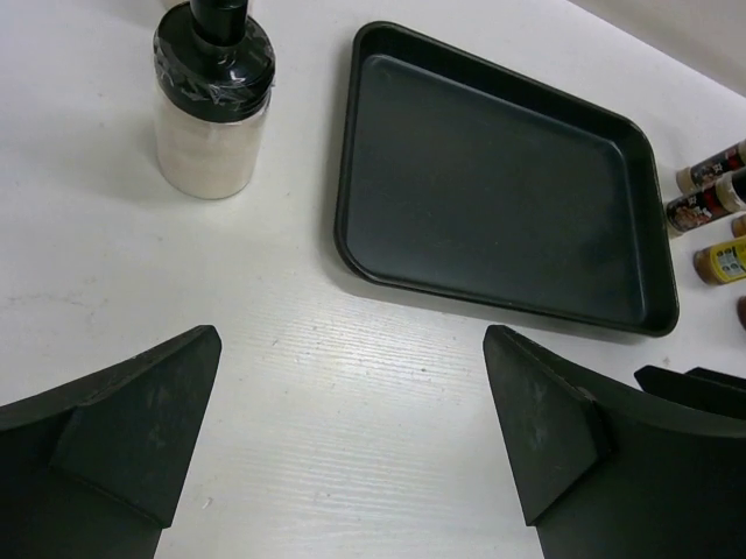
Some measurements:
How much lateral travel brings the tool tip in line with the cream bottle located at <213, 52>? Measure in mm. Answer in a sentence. With respect to the gripper tips, the lateral displacement of the cream bottle located at <213, 52> is 65 mm to the left.
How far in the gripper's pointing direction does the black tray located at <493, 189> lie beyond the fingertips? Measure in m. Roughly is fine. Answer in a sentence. The remaining forward travel before the fingers are even with the black tray located at <493, 189> is 0.25 m.
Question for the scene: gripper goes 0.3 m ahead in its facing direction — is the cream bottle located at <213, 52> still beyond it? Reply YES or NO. NO
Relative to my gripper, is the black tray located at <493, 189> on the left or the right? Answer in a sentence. The black tray located at <493, 189> is positioned to the gripper's right.
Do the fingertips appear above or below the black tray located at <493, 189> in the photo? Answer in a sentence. The fingertips appear below the black tray located at <493, 189> in the photo.
